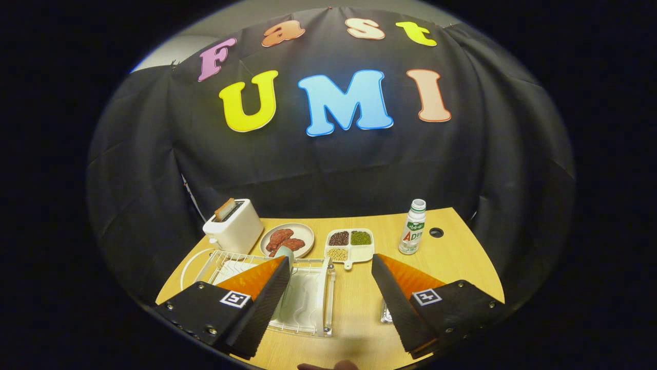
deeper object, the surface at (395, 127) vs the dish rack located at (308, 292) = surface at (395, 127)
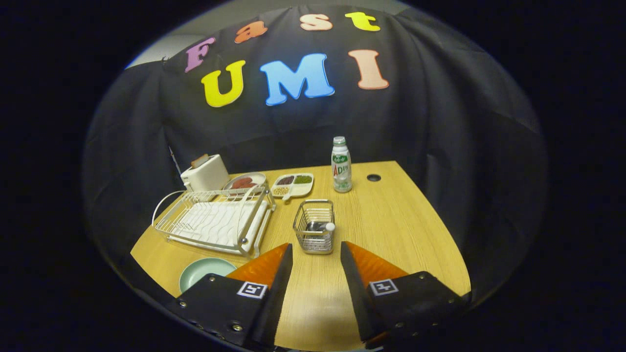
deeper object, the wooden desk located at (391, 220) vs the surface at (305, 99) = surface at (305, 99)
